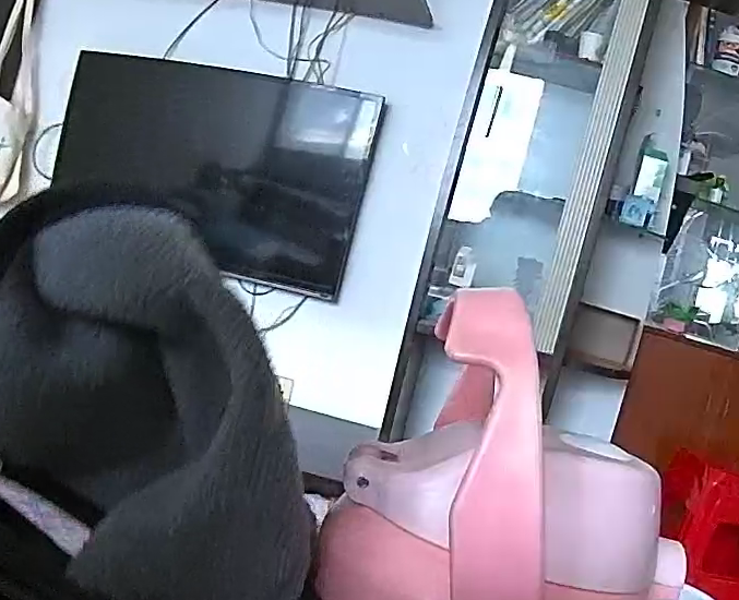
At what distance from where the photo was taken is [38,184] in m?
2.696

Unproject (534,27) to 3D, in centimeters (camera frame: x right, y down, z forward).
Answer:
(42.2, -75.8, 212.6)

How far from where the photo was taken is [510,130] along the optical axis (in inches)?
85.42

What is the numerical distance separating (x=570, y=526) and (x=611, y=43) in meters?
2.108

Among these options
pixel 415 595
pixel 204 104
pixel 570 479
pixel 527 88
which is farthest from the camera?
pixel 204 104

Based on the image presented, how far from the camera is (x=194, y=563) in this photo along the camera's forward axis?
15.8 centimetres

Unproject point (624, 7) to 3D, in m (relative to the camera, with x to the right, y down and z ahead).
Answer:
(0.653, -0.817, 2.045)

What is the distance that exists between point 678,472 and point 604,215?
79.9cm

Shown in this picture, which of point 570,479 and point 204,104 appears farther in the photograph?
point 204,104

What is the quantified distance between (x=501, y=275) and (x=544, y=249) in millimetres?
132

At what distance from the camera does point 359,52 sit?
2.523 m

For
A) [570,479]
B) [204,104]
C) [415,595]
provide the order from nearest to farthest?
[415,595] → [570,479] → [204,104]

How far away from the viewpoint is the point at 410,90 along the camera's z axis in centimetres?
250.0

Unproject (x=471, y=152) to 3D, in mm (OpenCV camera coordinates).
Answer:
(263, -402, 2171)

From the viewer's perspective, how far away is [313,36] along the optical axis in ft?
8.356

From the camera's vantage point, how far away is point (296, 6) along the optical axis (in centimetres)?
255.2

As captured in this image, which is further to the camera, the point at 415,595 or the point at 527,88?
the point at 527,88

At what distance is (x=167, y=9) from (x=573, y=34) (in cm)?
136.6

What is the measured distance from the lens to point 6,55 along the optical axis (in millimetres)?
2609

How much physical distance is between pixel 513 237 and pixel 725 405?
888 mm

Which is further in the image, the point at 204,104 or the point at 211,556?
the point at 204,104

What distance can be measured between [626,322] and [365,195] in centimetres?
87.7

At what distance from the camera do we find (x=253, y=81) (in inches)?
99.81
